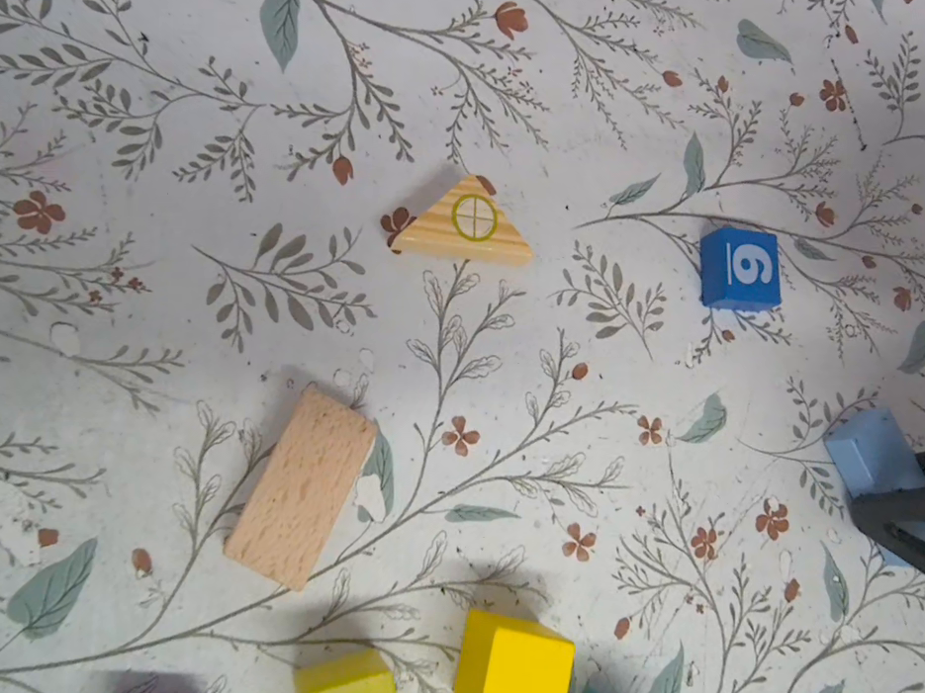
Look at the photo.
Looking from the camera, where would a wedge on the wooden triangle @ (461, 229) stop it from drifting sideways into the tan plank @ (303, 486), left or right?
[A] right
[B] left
[B] left
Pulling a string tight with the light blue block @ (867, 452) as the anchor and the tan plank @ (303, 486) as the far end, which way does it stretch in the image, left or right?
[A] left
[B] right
[A] left
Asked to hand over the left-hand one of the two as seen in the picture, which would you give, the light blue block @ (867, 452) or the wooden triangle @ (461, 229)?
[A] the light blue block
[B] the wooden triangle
[B] the wooden triangle
